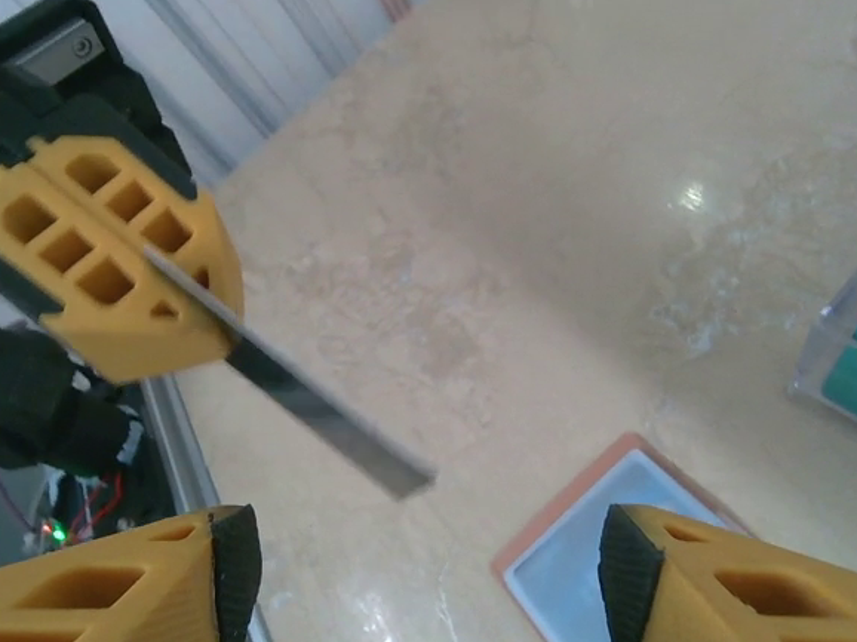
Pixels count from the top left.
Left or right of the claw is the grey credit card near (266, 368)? Pretty sure it's left.
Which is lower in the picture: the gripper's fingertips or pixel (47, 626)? Pixel (47, 626) is lower in the picture.
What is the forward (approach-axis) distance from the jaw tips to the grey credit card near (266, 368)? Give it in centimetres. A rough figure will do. 6 centimetres ahead.
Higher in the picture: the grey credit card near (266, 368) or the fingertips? In the picture, the grey credit card near (266, 368) appears higher than the fingertips.
